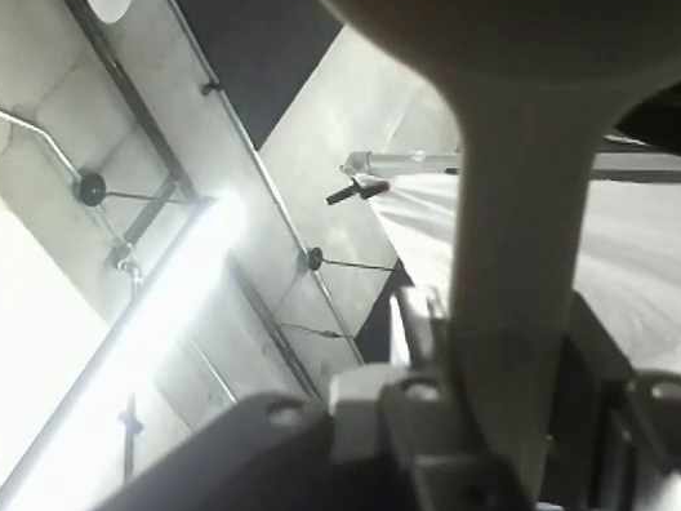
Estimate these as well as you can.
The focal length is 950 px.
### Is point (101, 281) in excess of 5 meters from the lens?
No.

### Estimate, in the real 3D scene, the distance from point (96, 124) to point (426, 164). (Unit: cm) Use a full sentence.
From point (96, 124) to point (426, 164) it is 153.7 centimeters.

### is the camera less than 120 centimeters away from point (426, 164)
No.

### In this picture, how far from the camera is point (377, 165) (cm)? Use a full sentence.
Relative to the camera, point (377, 165) sits at a depth of 252.8 centimeters.

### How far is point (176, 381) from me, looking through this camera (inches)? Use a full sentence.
From the lens, point (176, 381) is about 165.0 inches away.

